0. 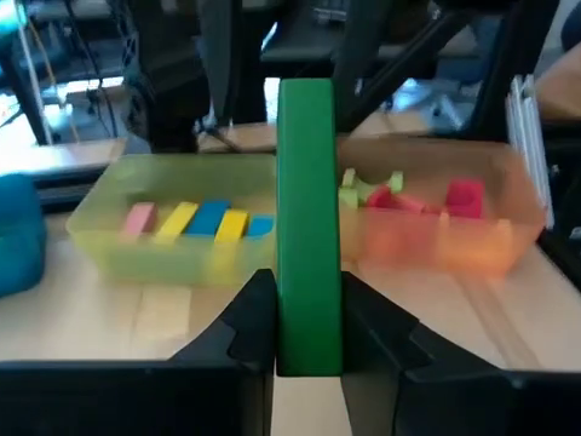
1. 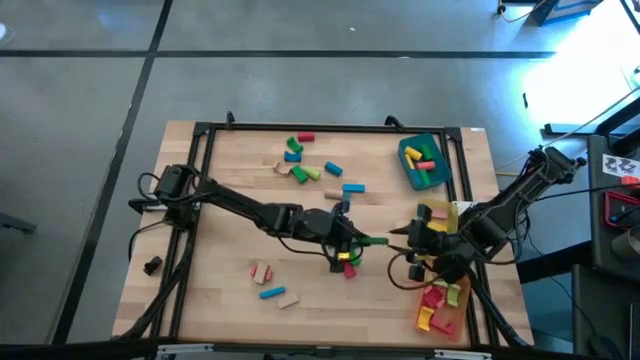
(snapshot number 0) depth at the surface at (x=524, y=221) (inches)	13.6
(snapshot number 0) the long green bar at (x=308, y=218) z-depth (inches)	3.8
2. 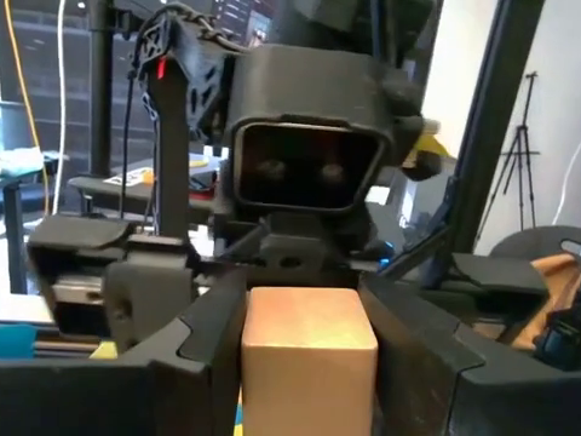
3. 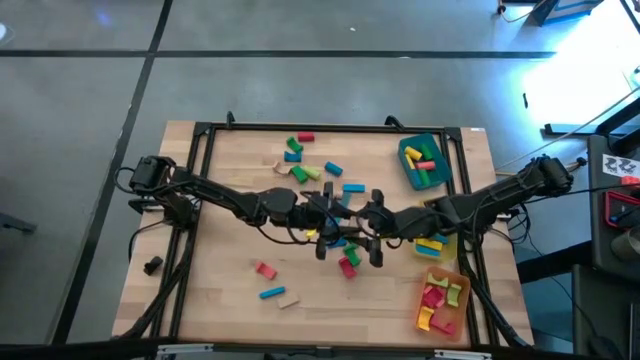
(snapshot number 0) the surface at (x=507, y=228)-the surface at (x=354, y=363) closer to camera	surface at (x=354, y=363)
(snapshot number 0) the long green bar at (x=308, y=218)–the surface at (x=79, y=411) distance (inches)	2.7
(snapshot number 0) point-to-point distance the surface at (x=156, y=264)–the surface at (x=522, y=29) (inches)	15.9
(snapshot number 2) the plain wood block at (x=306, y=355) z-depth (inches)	3.4
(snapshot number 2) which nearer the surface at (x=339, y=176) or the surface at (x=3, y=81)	surface at (x=339, y=176)
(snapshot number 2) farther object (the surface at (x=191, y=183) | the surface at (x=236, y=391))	surface at (x=191, y=183)
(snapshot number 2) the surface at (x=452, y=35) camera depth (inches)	116.8
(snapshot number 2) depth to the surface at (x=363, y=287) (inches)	3.8
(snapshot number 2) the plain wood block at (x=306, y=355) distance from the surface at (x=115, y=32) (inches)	37.1
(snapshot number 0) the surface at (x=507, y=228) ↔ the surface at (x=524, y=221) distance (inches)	1.5
